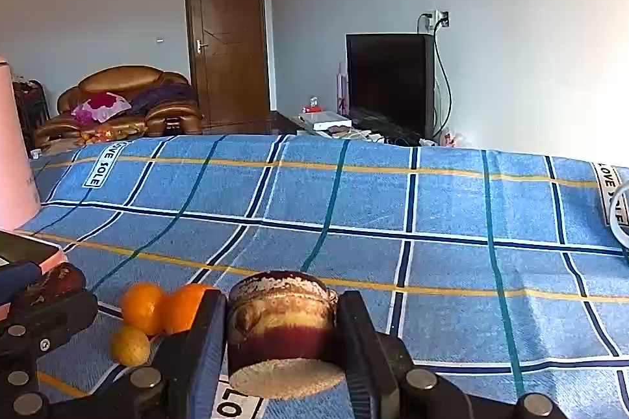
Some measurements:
### If the dark purple-brown fruit at [282, 353] and the orange at [142, 301] swapped places, which way would the dark purple-brown fruit at [282, 353] have to move across the image, right or left?
left

### If the photo is rotated 180 degrees, on which side of the orange at [142, 301] does the dark purple-brown fruit at [282, 353] appear, left or right?
left

